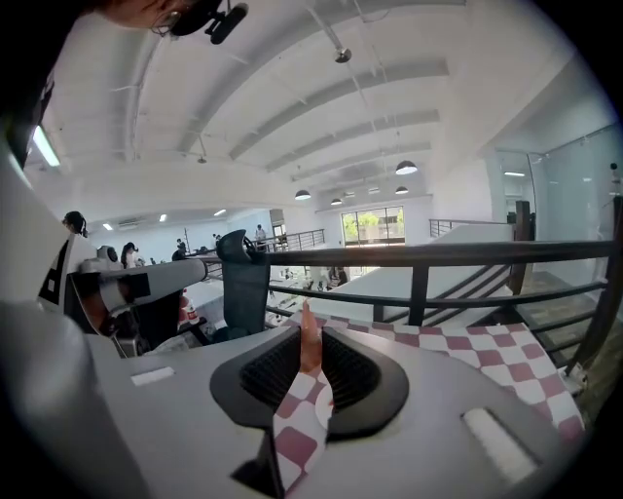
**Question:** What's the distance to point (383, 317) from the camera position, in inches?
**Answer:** The depth is 74.4 in.

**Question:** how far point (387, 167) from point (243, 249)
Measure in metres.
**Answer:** roughly 6.141 m

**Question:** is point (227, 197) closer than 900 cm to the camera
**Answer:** Yes.

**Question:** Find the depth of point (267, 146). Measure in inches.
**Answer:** Roughly 137.6 in.

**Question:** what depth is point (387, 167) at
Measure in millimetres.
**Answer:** It's 4760 mm away.

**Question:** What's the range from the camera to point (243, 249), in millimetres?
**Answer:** It's about 631 mm away.

